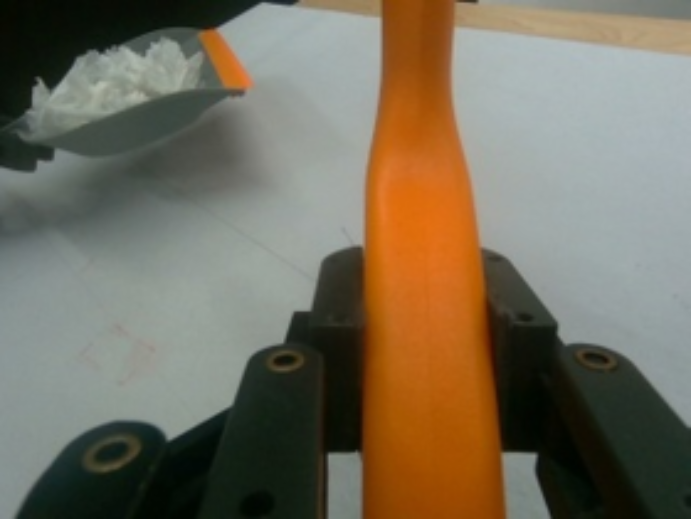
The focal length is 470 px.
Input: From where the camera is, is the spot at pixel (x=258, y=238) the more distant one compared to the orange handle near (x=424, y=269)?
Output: Yes.
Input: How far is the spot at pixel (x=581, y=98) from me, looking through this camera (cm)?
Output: The depth is 32.2 cm.
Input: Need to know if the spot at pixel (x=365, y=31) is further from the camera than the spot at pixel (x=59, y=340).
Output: Yes.
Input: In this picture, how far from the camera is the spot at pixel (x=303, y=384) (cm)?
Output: Approximately 6.6 cm.
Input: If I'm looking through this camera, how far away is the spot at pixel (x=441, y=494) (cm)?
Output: Around 6.7 cm.
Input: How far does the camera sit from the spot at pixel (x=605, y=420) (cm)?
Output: Estimated at 5.6 cm.
